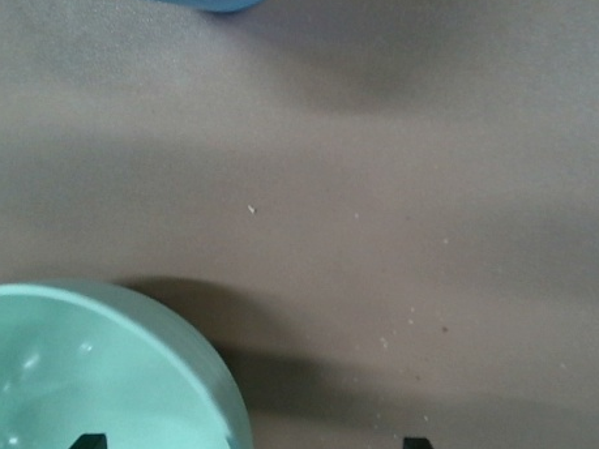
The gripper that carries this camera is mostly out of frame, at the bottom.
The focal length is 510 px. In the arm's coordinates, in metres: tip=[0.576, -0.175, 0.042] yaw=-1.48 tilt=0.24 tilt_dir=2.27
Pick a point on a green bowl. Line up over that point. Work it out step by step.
Green bowl: at (16, 370)
Spot straight below the gripper: (259, 448)
Error right in the image ≈ -0.115 m
Error up in the image ≈ 0.002 m
Image right, in the arm's axes = (cos(yaw), sin(yaw)) = (cos(-1.48), sin(-1.48)) = (0.091, -0.996)
Image up, in the arm's axes = (-sin(yaw), cos(yaw)) = (0.996, 0.091)
Move = error right × image right + error up × image up = -0.115 × (0.091, -0.996) + 0.002 × (0.996, 0.091) = (-0.008, 0.115) m
Goal = tip + move = (0.576, -0.175) + (-0.008, 0.115) = (0.568, -0.060) m
Length of the move = √((-0.008)² + 0.115²) = 0.115 m
Lined up before moving (within 0.02 m)? 0.115 ≥ 0.02, so no
